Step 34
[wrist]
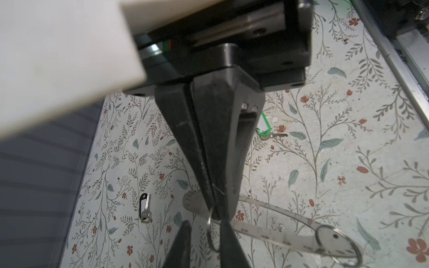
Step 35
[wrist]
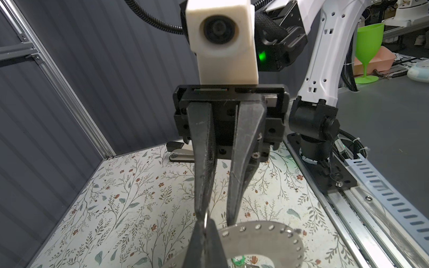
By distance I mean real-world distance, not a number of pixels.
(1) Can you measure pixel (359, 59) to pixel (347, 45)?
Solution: Straight line: 0.417 m.
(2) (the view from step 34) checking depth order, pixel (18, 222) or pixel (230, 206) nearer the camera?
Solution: Pixel (230, 206), by the look of it.
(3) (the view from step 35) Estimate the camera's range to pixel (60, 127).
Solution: Estimated at 0.626 m.
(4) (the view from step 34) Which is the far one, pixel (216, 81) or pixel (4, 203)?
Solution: The farther one is pixel (4, 203).
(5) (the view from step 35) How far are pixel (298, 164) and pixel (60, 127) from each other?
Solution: 0.798 m or so.
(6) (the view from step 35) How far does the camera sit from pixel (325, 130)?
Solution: That's 0.371 m.
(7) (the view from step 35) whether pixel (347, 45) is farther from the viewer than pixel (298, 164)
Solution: no
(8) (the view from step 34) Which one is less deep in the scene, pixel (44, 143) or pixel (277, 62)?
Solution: Pixel (277, 62) is nearer the lens.
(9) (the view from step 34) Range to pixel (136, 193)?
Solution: Approximately 0.393 m.
